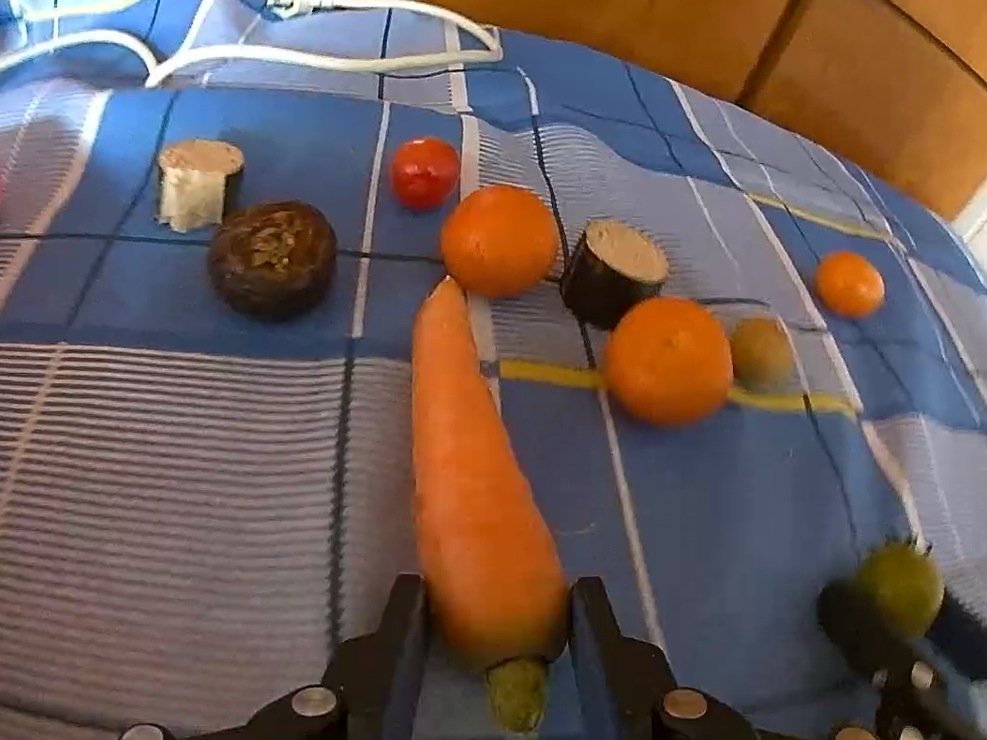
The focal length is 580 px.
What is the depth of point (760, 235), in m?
0.270
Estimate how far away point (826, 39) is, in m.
0.342
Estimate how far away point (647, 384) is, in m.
0.163
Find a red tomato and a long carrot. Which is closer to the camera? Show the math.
Red tomato: at (425, 166), depth: about 19.4 cm
Long carrot: at (498, 589), depth: about 11.0 cm
Depths: 11.0 < 19.4
Closer to the camera: long carrot
